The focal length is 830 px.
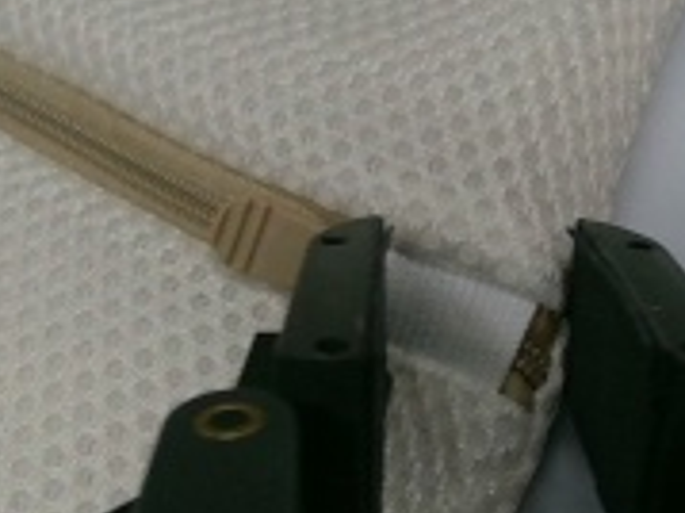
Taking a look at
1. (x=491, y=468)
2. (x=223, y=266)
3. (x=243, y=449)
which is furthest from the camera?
(x=223, y=266)

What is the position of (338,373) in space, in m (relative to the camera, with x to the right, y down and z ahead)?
(0.000, 0.010, 0.074)

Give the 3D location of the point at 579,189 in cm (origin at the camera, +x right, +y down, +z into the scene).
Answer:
(3.3, -0.9, 11.4)

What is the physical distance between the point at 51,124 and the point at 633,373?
0.354 ft

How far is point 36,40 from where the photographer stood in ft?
0.489

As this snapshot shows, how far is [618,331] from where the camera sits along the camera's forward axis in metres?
0.082

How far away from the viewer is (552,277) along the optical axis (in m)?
0.104

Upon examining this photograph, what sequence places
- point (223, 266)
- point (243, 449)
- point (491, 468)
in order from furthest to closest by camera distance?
1. point (223, 266)
2. point (491, 468)
3. point (243, 449)

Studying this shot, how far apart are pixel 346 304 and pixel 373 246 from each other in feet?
0.045

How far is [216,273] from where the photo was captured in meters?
0.125

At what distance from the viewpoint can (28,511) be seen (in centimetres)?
11.1

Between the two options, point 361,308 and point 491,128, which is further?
point 491,128

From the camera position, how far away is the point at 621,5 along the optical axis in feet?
0.413

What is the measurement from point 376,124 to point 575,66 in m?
0.030

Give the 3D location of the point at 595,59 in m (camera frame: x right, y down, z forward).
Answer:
(0.037, -0.029, 0.119)

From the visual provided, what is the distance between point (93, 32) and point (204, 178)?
37 mm

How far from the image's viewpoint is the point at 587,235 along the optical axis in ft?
0.316

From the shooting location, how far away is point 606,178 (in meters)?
0.124

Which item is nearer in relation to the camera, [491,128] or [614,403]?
[614,403]

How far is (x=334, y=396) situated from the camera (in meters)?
0.074

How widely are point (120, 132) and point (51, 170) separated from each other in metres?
0.016

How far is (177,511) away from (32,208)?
91 millimetres
